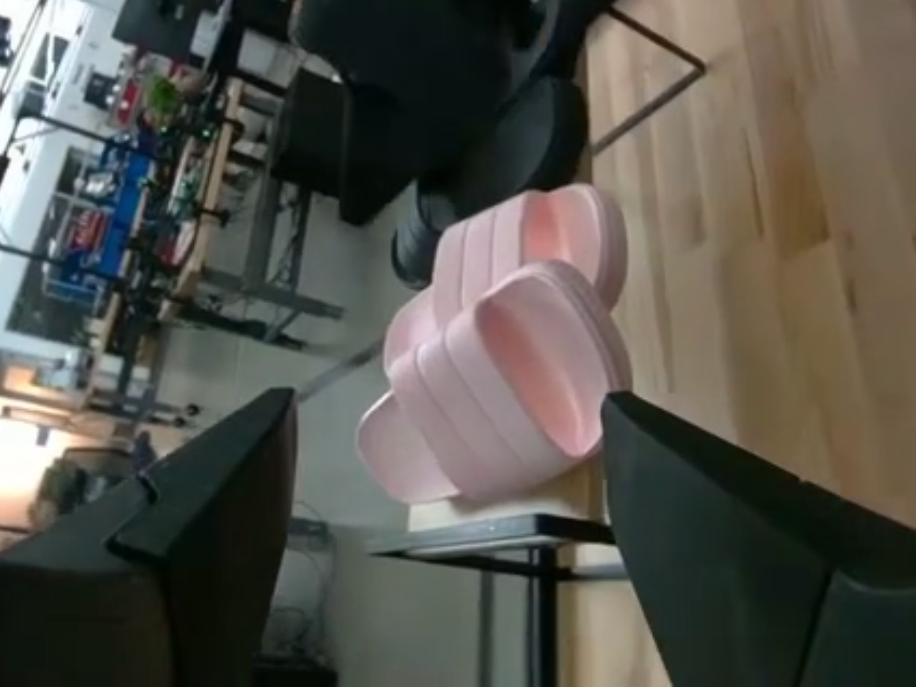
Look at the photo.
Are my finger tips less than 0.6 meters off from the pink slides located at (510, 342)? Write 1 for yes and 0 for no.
1
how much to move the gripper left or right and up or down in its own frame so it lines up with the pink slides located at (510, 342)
right: 0.051 meters, down: 0.093 meters
